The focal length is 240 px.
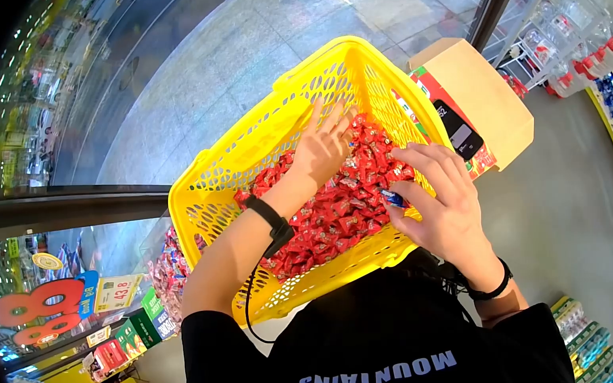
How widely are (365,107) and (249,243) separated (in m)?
0.378

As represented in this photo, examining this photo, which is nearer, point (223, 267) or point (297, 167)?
point (223, 267)

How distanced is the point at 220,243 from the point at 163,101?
2736mm

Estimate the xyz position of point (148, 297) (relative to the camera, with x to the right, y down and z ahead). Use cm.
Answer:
(-82.7, 50.2, 95.9)

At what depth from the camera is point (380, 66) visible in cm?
29.4

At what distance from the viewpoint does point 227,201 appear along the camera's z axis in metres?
0.565

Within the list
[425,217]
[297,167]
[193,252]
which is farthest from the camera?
[193,252]

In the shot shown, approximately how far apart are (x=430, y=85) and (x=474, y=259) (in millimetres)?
440

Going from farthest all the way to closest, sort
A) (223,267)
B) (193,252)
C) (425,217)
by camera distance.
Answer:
(193,252)
(223,267)
(425,217)

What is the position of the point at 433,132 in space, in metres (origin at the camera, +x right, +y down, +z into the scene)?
(0.157, -0.077, 0.270)

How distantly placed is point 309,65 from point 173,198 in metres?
0.358

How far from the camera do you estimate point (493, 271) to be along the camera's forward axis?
24.0cm

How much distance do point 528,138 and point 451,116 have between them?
1.261ft

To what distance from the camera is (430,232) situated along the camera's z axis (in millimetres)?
219

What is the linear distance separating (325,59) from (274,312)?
1.300ft

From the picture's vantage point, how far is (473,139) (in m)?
0.447

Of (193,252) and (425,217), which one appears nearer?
(425,217)

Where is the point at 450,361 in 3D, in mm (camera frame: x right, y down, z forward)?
(137, 166, 164)

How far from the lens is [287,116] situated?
1.381 ft

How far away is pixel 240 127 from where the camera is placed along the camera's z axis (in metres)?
0.387

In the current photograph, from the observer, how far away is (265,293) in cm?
48.7

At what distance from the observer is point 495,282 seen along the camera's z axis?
24.0 centimetres
